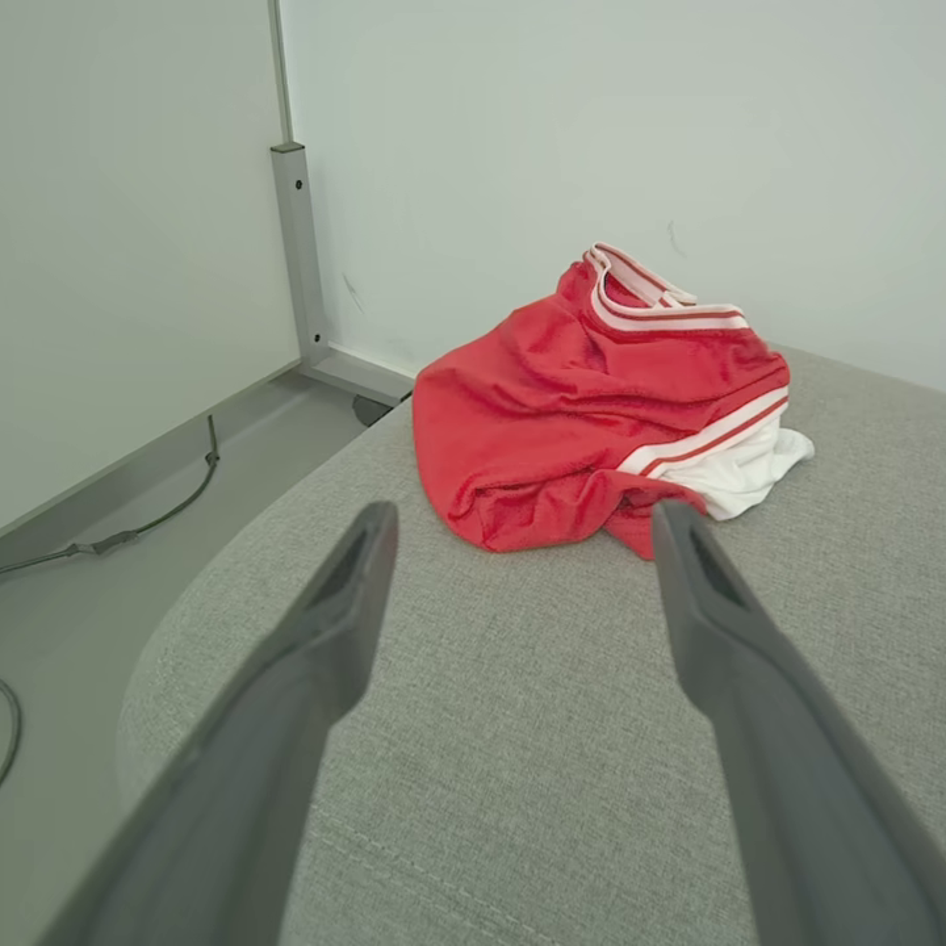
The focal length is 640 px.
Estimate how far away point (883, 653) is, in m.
0.275
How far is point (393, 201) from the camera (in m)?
0.825
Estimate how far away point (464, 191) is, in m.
0.771
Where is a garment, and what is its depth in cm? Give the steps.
Location: (585, 407)
Edges: (456, 534), (746, 323)
Size in the image = √((746 - 456)² + (534 - 323)²) = 359 px
True size ≈ 19.6 cm
Depth = focal length · true size / size in the image = 640 · 19.6 / 359 = 34.9 cm
